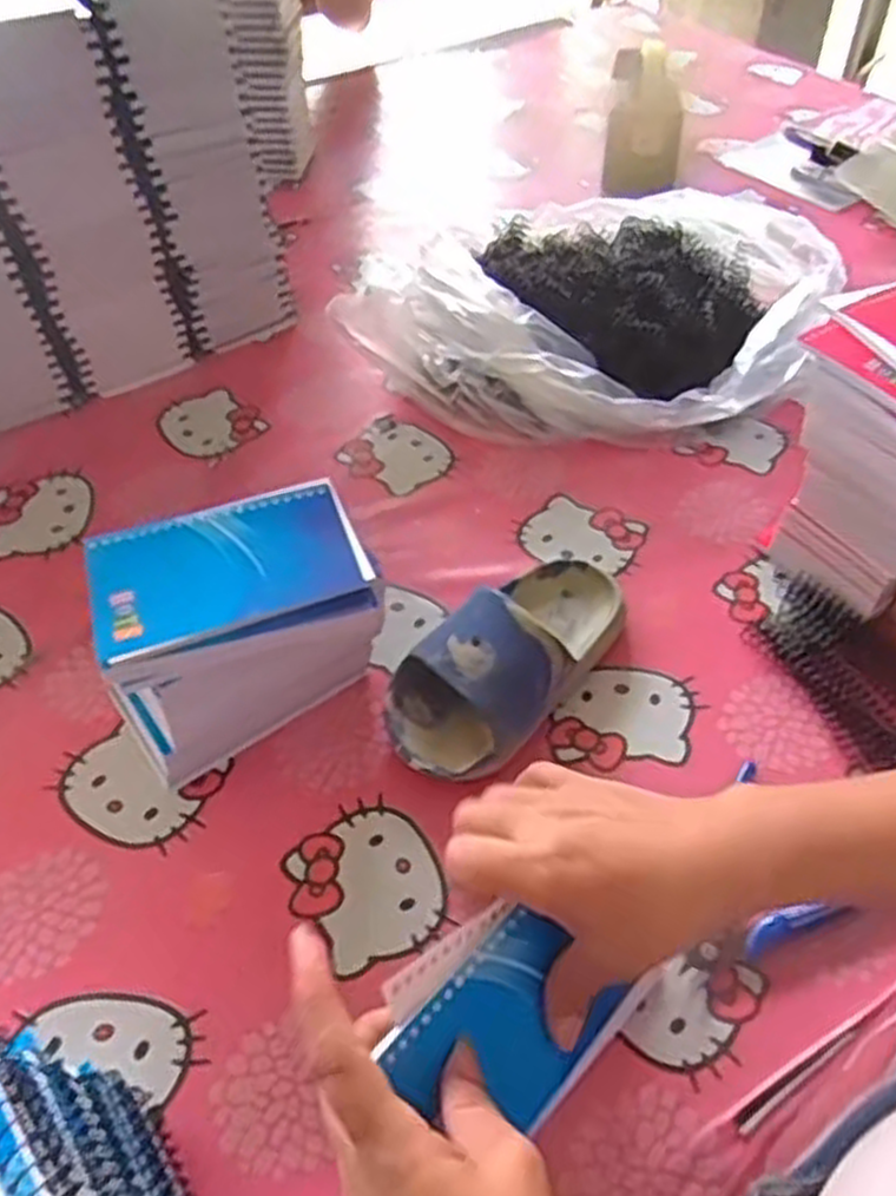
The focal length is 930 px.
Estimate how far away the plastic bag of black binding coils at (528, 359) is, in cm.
76.2
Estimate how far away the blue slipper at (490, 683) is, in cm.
54.8
